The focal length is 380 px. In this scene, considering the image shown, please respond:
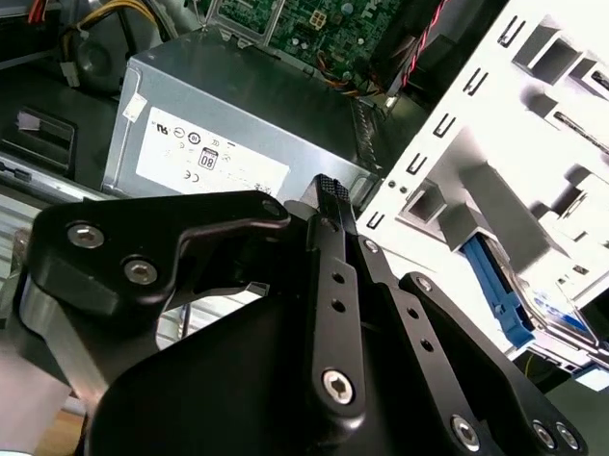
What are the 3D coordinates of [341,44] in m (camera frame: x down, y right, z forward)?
(-0.144, 0.029, 0.297)

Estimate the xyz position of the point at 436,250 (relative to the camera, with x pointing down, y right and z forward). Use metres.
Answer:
(0.025, 0.149, 0.429)

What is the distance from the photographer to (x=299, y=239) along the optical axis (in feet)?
0.392

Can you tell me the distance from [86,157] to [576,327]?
397mm

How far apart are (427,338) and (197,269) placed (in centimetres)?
5.9

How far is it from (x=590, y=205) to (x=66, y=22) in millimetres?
495

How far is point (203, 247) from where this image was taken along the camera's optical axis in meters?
0.094

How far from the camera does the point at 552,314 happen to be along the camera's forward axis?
30.6 centimetres

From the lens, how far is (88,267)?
6.6 cm

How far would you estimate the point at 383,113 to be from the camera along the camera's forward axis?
0.301 metres

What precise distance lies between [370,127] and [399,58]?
55mm

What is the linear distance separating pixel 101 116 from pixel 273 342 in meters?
0.310

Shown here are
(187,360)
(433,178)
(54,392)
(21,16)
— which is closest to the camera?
(187,360)

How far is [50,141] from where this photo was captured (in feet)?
0.687

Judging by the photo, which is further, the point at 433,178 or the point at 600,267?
the point at 600,267

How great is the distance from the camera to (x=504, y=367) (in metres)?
0.093

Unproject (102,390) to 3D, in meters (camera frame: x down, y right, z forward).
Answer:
(0.026, -0.033, 0.061)

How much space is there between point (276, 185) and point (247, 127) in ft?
0.118

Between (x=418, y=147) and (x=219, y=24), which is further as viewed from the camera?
(x=219, y=24)

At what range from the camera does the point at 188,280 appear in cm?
9.5

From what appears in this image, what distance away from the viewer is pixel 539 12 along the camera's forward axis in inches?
5.86

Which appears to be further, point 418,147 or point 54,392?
point 54,392

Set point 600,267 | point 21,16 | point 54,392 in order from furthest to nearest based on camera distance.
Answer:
point 600,267 > point 54,392 > point 21,16
